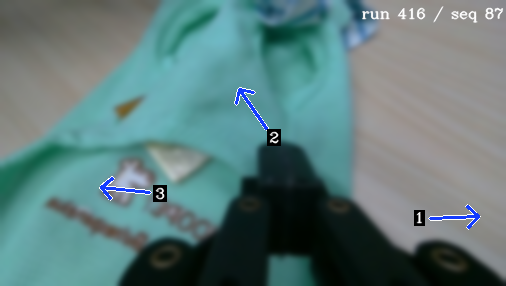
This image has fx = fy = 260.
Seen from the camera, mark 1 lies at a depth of 121 millimeters.
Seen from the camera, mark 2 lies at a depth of 120 millimeters.
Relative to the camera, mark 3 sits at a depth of 105 millimeters.
